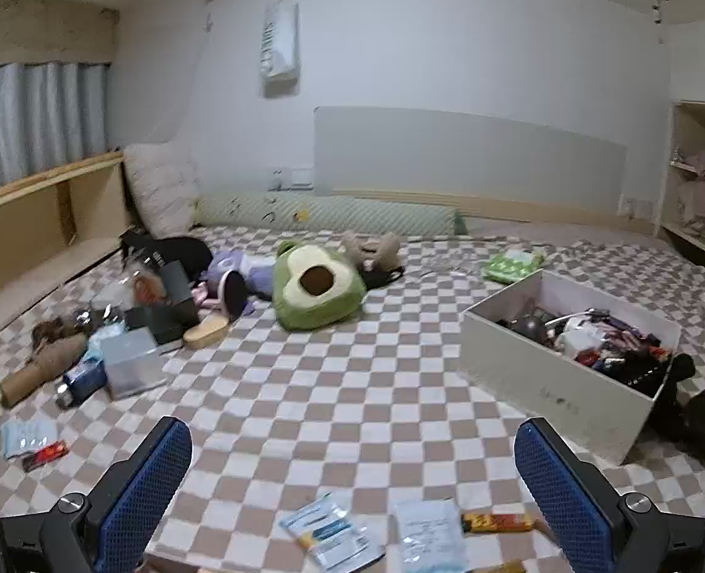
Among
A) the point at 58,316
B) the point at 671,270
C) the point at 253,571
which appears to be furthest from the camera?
the point at 671,270

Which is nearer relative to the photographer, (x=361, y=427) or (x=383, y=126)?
(x=361, y=427)

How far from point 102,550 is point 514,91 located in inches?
56.48

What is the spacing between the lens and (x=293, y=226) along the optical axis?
1239 millimetres

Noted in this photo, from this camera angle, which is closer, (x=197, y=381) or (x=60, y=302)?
(x=197, y=381)

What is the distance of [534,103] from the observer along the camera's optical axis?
1129mm

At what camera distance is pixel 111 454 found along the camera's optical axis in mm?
404

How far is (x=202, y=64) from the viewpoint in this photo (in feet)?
3.852

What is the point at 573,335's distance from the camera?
54.1 cm

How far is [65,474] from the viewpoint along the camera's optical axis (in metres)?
0.349

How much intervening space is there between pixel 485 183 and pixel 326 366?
97.7cm

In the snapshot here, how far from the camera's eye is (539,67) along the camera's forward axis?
3.509ft

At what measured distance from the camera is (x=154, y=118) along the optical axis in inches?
49.93

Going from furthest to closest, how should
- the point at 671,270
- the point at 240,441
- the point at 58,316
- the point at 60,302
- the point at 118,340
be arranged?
1. the point at 671,270
2. the point at 60,302
3. the point at 58,316
4. the point at 118,340
5. the point at 240,441

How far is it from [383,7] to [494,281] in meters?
0.982

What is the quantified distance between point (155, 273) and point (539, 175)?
4.130 ft

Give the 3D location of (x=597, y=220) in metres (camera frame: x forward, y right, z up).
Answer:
(1.255, 0.949, 0.271)

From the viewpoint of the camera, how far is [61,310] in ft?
2.291

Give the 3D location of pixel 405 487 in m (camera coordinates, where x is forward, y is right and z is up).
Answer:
(0.389, 0.061, -0.226)

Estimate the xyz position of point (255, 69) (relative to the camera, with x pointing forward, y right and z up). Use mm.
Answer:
(1177, -342, 779)

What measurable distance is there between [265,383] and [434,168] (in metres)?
0.995

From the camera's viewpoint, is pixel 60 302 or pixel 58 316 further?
pixel 60 302

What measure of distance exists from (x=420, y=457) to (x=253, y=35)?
1375 mm
